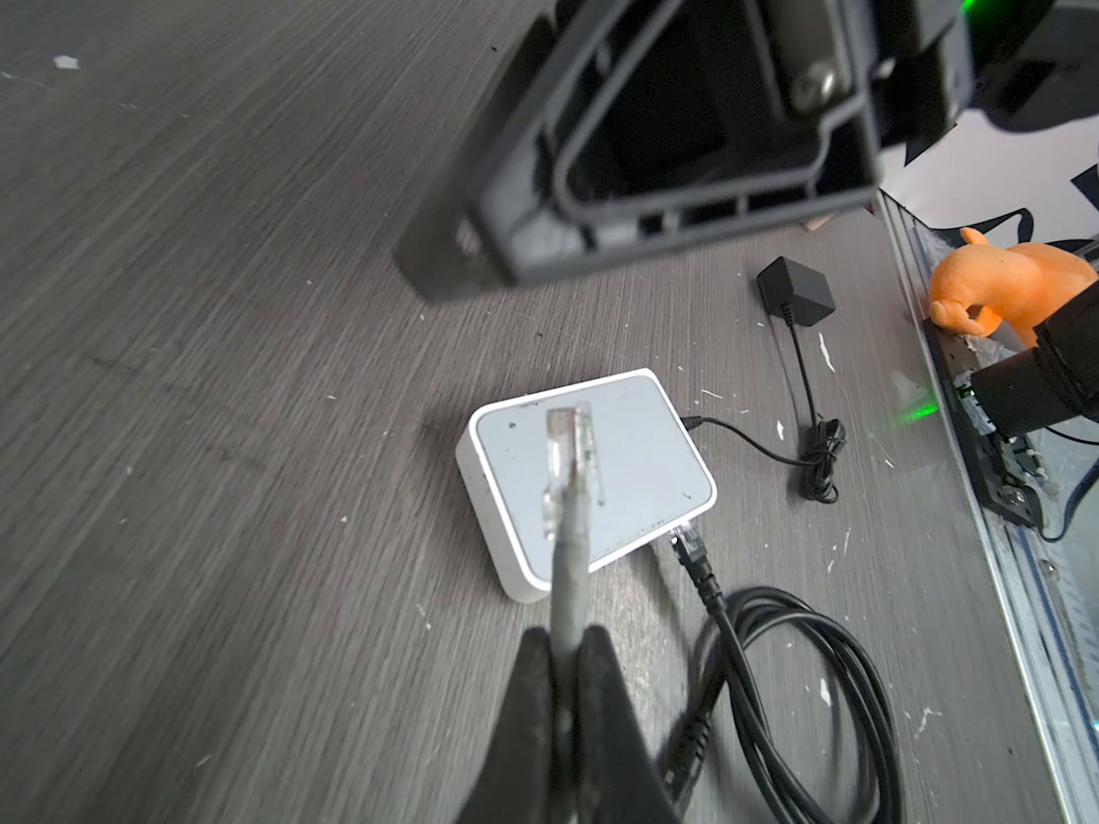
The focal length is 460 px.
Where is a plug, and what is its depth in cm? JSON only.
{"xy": [795, 287], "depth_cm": 33.6}
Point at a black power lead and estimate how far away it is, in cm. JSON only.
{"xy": [753, 610], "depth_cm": 22.6}
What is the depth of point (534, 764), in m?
0.062
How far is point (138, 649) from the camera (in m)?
0.125
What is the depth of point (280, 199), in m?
0.202
